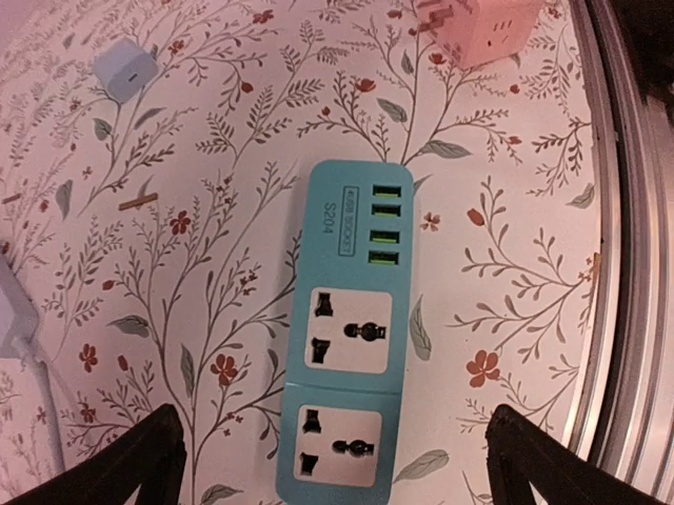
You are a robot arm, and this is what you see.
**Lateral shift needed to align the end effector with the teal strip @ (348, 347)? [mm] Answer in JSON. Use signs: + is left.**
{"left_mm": -5}

